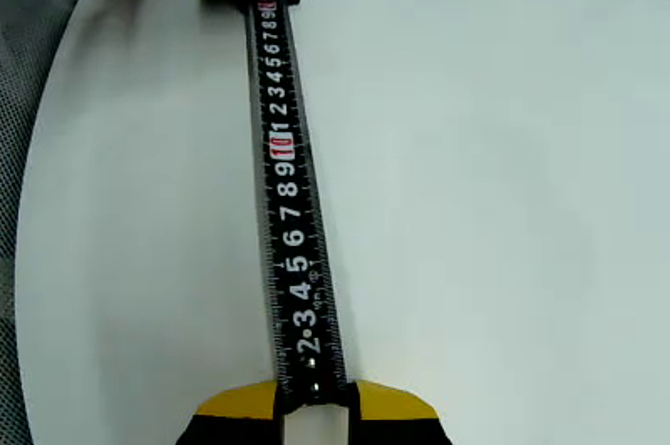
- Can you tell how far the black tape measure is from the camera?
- Along the camera's viewing axis, the black tape measure is 0.105 m out.
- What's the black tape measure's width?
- The black tape measure measures 0.021 m across.
